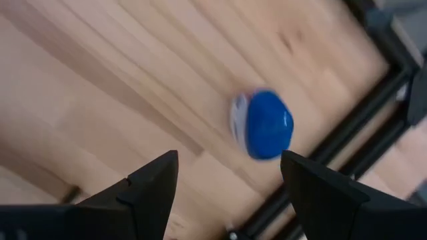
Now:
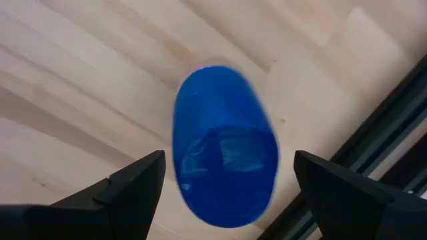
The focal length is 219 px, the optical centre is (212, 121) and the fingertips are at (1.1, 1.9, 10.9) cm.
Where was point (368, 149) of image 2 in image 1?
[332, 145]
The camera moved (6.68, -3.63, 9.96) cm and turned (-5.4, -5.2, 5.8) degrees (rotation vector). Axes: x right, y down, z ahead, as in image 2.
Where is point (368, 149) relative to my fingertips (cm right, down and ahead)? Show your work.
Same point in image 1: (332, 145)
Lens distortion: small
Corrected for the turn = (332, 145) rotated by (5.4, 5.2, -5.8) degrees = (360, 111)
Disparity in y = 111 - 149 = -38 px
Pixels from centre = 111 - 121 = -10 px
Depth = (focal length · move down - pixels from centre · move ahead) / disparity = (219 · (-3.63) - (-10) · 9.96) / (-38) = (-794.97 - (-99.6)) / (-38) = -695.37 / (-38) = 18.3 cm
Right of the camera ≈ 13.3 cm
Down from the camera ≈ 2.4 cm
Offset = (right, down, depth) - fingertips = (13.3, 2.4, 18.3) - (1.1, 1.9, 10.9) = (12.2, 0.5, 7.4) cm
Between the fingers? no
